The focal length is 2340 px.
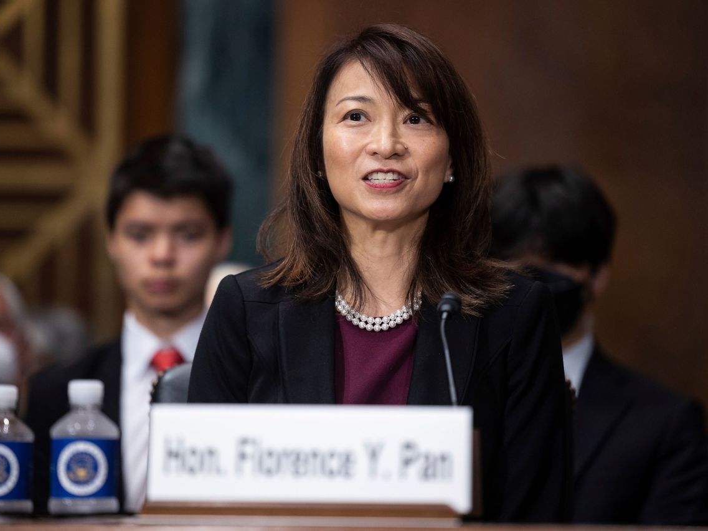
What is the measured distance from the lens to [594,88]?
416 inches

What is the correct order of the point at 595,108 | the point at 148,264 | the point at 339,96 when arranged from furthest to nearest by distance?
1. the point at 595,108
2. the point at 148,264
3. the point at 339,96

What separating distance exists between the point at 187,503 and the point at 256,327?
39.9 inches

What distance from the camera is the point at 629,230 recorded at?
10.5 metres

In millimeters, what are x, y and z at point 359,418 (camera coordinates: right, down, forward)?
(7, 197, 3016)

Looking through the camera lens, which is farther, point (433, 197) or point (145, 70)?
point (145, 70)

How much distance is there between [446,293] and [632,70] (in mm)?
7017

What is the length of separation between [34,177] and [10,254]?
41 centimetres

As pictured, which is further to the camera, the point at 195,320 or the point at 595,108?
the point at 595,108

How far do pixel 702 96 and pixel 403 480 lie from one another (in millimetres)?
7673

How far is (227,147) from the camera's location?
36.4 feet

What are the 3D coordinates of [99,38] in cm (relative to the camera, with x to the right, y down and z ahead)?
(-127, -113, 1165)

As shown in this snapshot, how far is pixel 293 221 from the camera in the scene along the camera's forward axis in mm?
4239

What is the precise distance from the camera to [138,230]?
6.48 meters

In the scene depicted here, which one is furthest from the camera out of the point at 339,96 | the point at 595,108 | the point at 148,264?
the point at 595,108

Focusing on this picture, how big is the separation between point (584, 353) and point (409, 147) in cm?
232

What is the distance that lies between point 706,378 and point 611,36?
160cm

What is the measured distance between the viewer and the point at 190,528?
2862 millimetres

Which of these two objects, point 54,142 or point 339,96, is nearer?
point 339,96

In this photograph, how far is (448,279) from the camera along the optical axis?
13.4 ft

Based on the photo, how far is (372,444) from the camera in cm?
301

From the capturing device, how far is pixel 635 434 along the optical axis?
5811 millimetres

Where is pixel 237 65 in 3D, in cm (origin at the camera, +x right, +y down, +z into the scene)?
(-55, -95, 1116)
